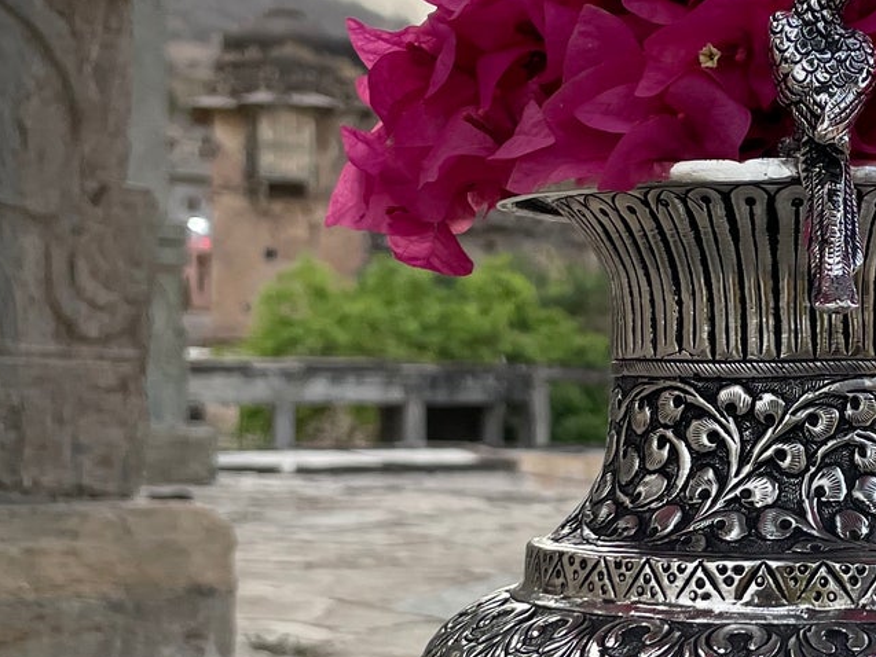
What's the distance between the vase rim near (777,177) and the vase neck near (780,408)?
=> About 2.1 inches.
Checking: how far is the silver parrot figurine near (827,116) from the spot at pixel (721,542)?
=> That's roughly 3.9 inches.
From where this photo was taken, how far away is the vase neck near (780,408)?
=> The vase neck near (780,408) sits about 24.5 inches away.
